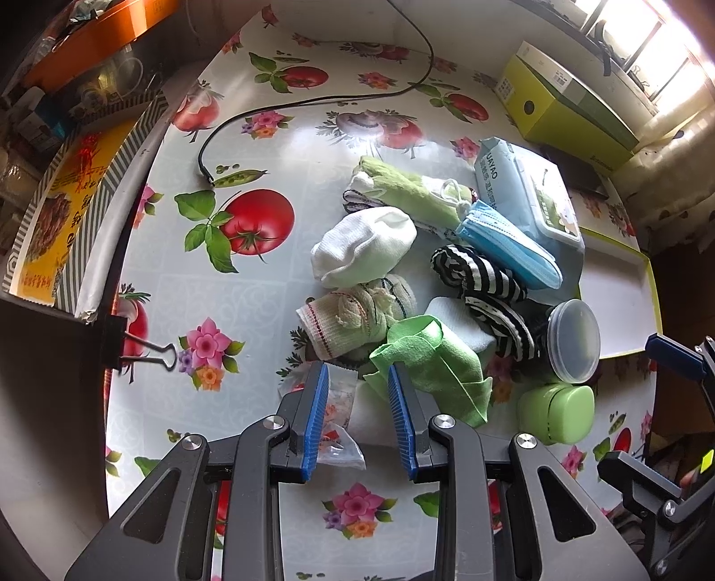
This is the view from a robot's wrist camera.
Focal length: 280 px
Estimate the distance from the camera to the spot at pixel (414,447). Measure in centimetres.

The distance from the camera to the spot at pixel (414,447) is 7.2 centimetres.

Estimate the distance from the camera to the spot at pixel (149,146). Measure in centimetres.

The distance from the camera to the spot at pixel (149,146) is 24.4 centimetres.

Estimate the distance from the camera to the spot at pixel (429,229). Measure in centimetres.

The distance from the camera to the spot at pixel (429,229) is 22.8 centimetres.

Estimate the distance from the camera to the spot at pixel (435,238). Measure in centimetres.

The distance from the camera to the spot at pixel (435,238) is 24.2 centimetres.

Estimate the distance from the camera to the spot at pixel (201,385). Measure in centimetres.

The distance from the camera to the spot at pixel (201,385) is 18.7 centimetres.

